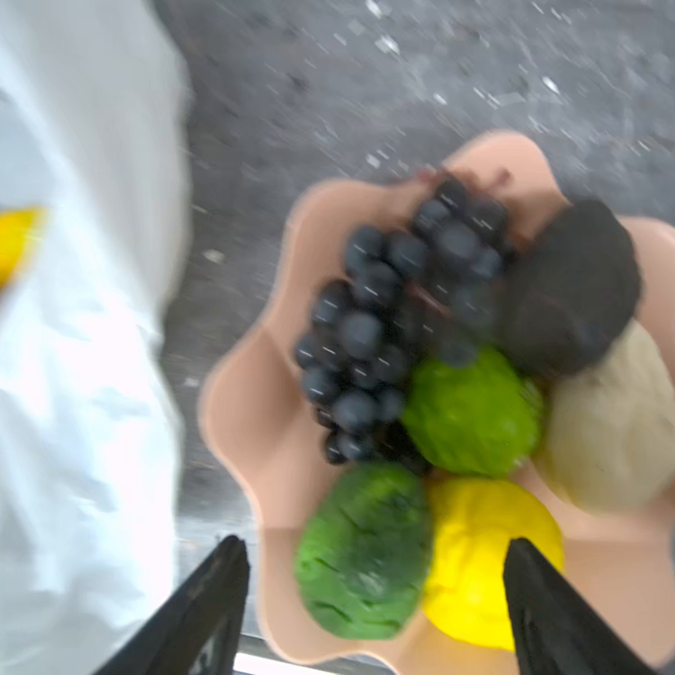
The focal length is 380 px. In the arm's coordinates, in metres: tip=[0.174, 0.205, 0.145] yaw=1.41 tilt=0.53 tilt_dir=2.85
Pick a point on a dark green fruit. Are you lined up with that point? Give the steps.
Dark green fruit: pixel (363, 556)
Going straight down, the gripper lands at: (363, 476)
Error right in the image ~ -0.001 m
Error up in the image ~ -0.024 m
Image right, in the arm's axes = (cos(yaw), sin(yaw)) = (cos(1.41), sin(1.41)) = (0.160, 0.987)
Image up, in the arm's axes = (-sin(yaw), cos(yaw)) = (-0.987, 0.160)
Move = error right * image right + error up * image up = -0.001 * (0.160, 0.987) + (-0.024) * (-0.987, 0.160) = (0.024, -0.005) m
Target = tip + move = (0.174, 0.205) + (0.024, -0.005) = (0.198, 0.200) m
Distance to move = sqrt(0.024**2 + (-0.005)**2) = 0.025 m
Lined up (within 0.02 m)? 0.025 >= 0.02, so no
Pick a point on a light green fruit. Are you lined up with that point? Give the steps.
Light green fruit: pixel (475, 409)
Going straight down, the gripper lands at: (363, 476)
Error right in the image ~ 0.049 m
Error up in the image ~ 0.025 m
Image right, in the arm's axes = (cos(yaw), sin(yaw)) = (cos(1.41), sin(1.41)) = (0.160, 0.987)
Image up, in the arm's axes = (-sin(yaw), cos(yaw)) = (-0.987, 0.160)
Move = error right * image right + error up * image up = 0.049 * (0.160, 0.987) + 0.025 * (-0.987, 0.160) = (-0.017, 0.052) m
Target = tip + move = (0.174, 0.205) + (-0.017, 0.052) = (0.157, 0.257) m
Distance to move = sqrt((-0.017)**2 + 0.052**2) = 0.055 m
Lined up (within 0.02 m)? 0.055 >= 0.02, so no
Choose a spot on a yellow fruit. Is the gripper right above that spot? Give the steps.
Yellow fruit: pixel (475, 584)
Going straight down, the gripper lands at: (363, 476)
Error right in the image ~ 0.046 m
Error up in the image ~ -0.042 m
Image right, in the arm's axes = (cos(yaw), sin(yaw)) = (cos(1.41), sin(1.41)) = (0.160, 0.987)
Image up, in the arm's axes = (-sin(yaw), cos(yaw)) = (-0.987, 0.160)
Move = error right * image right + error up * image up = 0.046 * (0.160, 0.987) + (-0.042) * (-0.987, 0.160) = (0.049, 0.039) m
Target = tip + move = (0.174, 0.205) + (0.049, 0.039) = (0.223, 0.244) m
Distance to move = sqrt(0.049**2 + 0.039**2) = 0.063 m
Lined up (within 0.02 m)? 0.063 >= 0.02, so no
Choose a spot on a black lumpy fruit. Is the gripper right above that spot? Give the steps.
Black lumpy fruit: pixel (568, 286)
Going straight down, the gripper lands at: (363, 476)
Error right in the image ~ 0.076 m
Error up in the image ~ 0.071 m
Image right, in the arm's axes = (cos(yaw), sin(yaw)) = (cos(1.41), sin(1.41)) = (0.160, 0.987)
Image up, in the arm's axes = (-sin(yaw), cos(yaw)) = (-0.987, 0.160)
Move = error right * image right + error up * image up = 0.076 * (0.160, 0.987) + 0.071 * (-0.987, 0.160) = (-0.058, 0.086) m
Target = tip + move = (0.174, 0.205) + (-0.058, 0.086) = (0.116, 0.291) m
Distance to move = sqrt((-0.058)**2 + 0.086**2) = 0.104 m
Lined up (within 0.02 m)? 0.104 >= 0.02, so no
